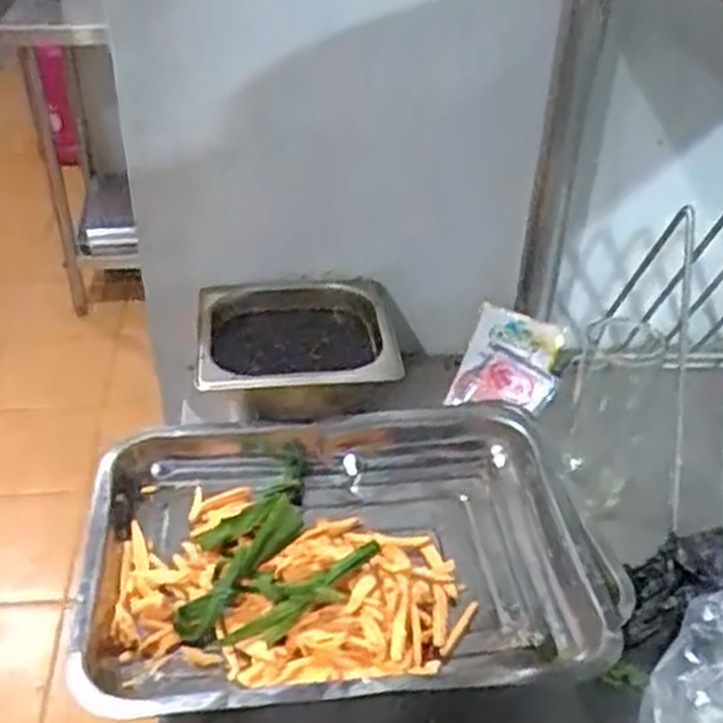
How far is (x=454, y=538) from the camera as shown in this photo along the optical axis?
66.6cm

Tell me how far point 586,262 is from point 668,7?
9.63 inches

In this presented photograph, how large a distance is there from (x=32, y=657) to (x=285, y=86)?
133.0 centimetres

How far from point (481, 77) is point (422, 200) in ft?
0.451

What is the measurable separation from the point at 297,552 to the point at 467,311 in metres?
0.380

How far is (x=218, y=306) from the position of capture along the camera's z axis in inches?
32.85

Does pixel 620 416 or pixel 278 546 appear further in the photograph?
pixel 620 416

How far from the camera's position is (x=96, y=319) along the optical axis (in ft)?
7.202

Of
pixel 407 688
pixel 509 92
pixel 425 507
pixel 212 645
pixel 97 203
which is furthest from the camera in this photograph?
pixel 97 203

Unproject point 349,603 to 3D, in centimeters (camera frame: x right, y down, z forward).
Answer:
(-0.8, 16.0, 57.8)

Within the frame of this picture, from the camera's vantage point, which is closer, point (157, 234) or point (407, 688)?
point (407, 688)

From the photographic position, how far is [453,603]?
614 mm

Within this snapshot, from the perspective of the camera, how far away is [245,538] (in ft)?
2.094

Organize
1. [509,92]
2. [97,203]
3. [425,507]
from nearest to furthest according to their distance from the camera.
[425,507] < [509,92] < [97,203]

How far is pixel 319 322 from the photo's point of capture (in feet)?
2.745

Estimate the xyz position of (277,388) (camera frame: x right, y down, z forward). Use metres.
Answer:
(-0.071, 0.023, 0.741)

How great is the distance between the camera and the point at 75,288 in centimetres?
224.2

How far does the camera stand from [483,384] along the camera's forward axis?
81.2cm

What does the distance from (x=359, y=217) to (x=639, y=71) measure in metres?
0.278

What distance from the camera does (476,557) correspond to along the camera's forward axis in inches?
25.90

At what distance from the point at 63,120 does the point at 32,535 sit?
4.821ft

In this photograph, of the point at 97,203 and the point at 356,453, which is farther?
the point at 97,203

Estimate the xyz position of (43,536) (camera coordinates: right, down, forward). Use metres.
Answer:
(-0.654, 0.360, 1.798)
